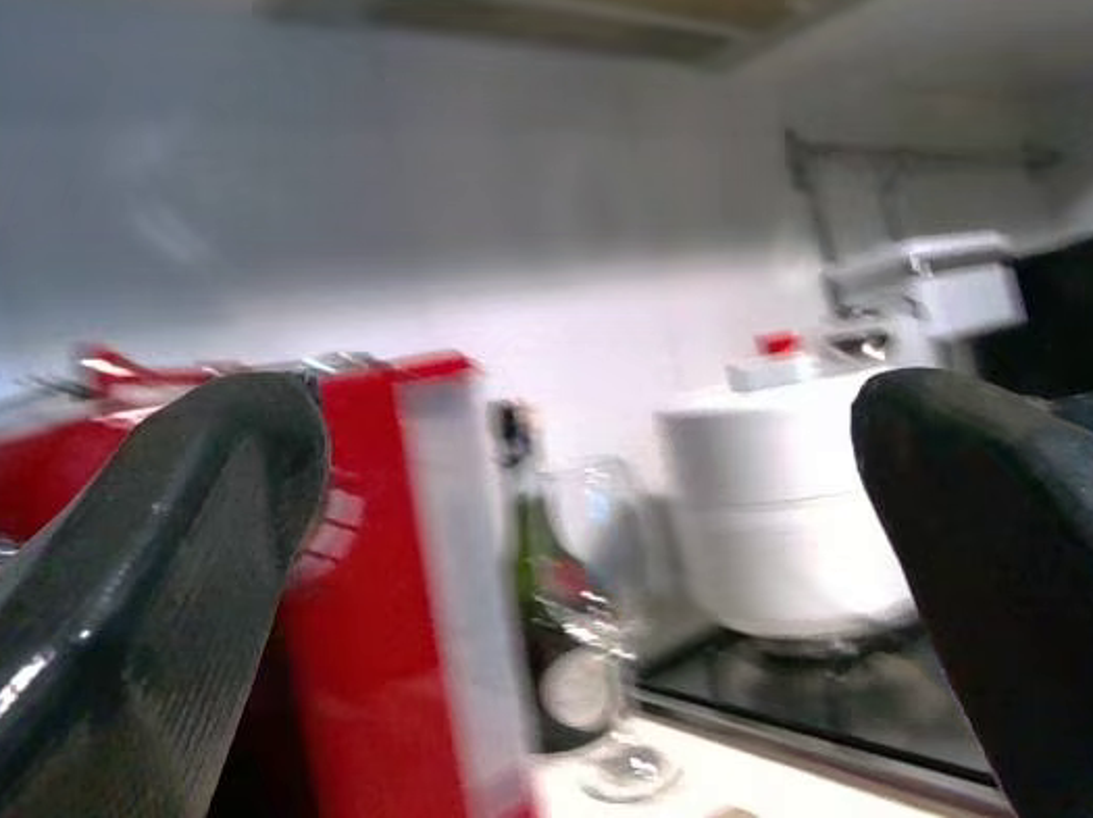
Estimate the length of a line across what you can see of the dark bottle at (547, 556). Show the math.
Real span ≈ 24.2 cm
Endpoints: (523, 409), (579, 745)
Span in pixels = √((579 - 523)² + (745 - 409)²) = 341 px
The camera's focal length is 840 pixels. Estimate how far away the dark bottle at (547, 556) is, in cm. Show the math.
Distance from the camera = focal length · real span / span in pixels = 840 · 24.2 / 341 = 59.6 cm
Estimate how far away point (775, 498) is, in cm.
60.6
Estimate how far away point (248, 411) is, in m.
0.08
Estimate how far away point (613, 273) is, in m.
0.85
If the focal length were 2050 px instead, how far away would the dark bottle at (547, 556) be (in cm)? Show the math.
Distance from the camera = focal length · real span / span in pixels = 2050 · 24.2 / 341 = 145.5 cm
